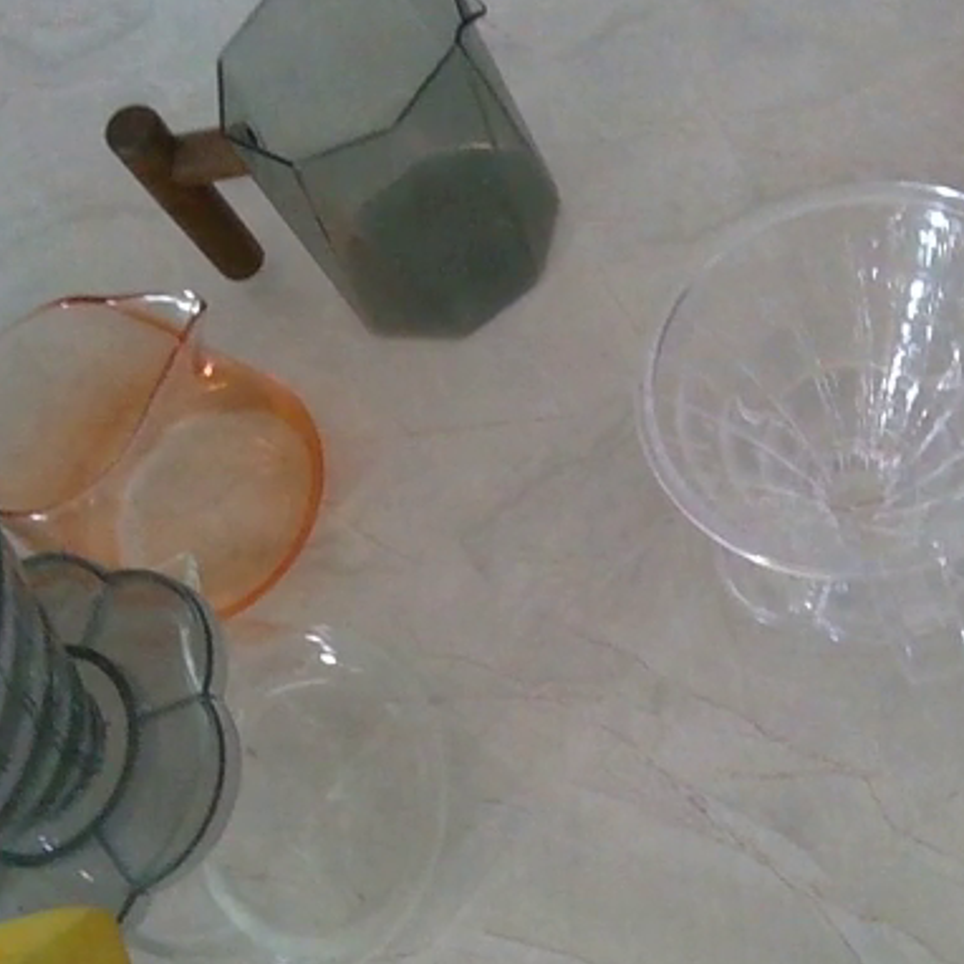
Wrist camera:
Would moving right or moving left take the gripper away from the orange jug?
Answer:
Right.
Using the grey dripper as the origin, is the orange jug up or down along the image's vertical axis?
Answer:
Up.
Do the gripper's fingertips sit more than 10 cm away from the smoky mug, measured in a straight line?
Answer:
Yep.
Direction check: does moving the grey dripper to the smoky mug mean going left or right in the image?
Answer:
Right.
